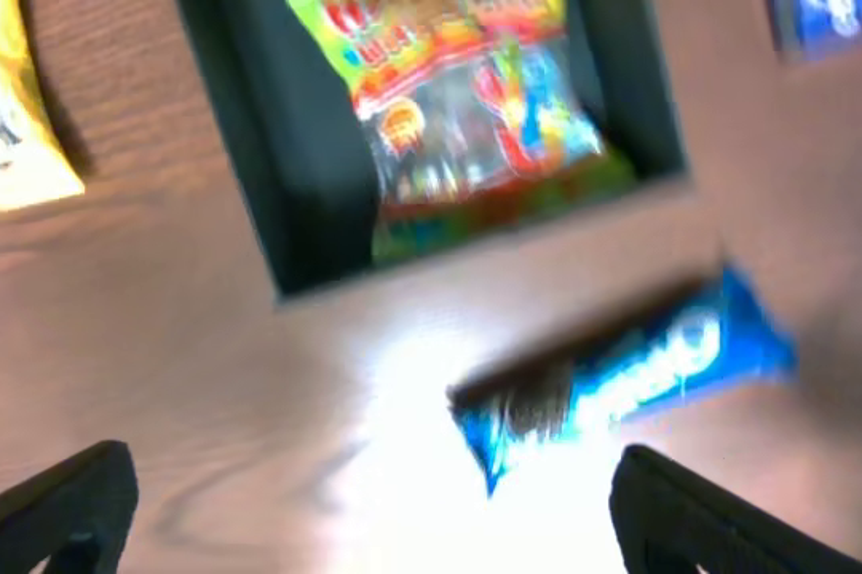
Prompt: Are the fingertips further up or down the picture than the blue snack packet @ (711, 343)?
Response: Down.

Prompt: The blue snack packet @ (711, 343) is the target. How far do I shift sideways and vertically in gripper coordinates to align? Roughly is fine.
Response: Right: 18 centimeters and down: 7 centimeters.

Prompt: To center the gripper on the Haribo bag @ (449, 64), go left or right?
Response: Right.

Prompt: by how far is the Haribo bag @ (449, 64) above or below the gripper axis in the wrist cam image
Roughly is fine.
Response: Up: 6 centimeters.

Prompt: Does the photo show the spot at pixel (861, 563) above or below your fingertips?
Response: Below.

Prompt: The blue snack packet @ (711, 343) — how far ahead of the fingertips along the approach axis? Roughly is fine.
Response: Approx. 15 centimeters.

